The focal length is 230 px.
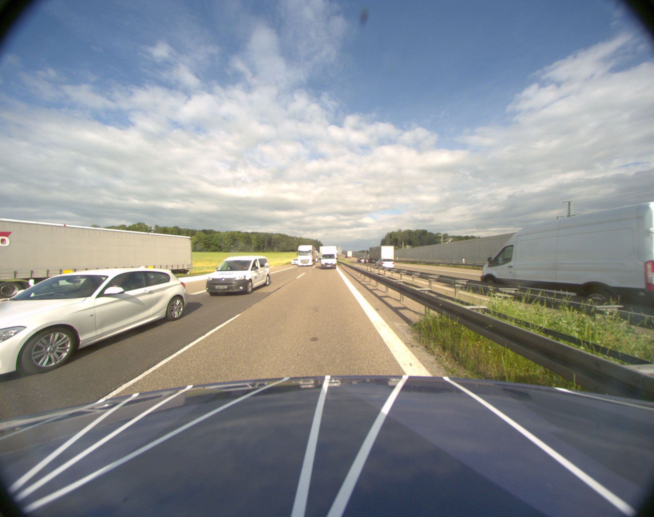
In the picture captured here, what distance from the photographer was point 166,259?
66.6 feet

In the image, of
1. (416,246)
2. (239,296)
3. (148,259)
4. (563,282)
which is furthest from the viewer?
(416,246)

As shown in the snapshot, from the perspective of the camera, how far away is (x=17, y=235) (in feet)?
40.1

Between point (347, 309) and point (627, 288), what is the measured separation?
652cm

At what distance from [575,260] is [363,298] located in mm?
6237

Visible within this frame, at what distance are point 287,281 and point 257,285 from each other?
5310mm

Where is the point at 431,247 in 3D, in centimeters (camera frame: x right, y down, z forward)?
(2431, -332, 5415)

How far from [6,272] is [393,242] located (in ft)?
146

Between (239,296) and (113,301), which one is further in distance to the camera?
(239,296)

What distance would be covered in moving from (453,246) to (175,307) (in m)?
48.8

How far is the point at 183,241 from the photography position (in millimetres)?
22038

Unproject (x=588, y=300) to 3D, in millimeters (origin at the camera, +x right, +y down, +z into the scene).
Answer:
(6648, 1017, 5878)

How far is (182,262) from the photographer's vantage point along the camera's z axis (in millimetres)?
21780

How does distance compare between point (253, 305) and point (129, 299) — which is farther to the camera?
point (253, 305)

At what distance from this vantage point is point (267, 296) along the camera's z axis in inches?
402

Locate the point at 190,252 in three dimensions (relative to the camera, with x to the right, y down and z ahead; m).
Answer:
(-13.66, -0.88, 22.68)

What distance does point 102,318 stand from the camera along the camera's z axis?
4.08 m

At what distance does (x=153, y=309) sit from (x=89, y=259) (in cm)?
1528

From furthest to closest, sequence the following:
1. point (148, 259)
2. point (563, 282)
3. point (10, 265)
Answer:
point (148, 259) > point (10, 265) > point (563, 282)

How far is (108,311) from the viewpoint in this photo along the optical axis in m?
4.21

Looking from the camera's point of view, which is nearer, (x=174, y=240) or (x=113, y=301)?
(x=113, y=301)

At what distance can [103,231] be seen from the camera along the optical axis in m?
15.9

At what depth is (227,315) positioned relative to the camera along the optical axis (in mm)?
7022
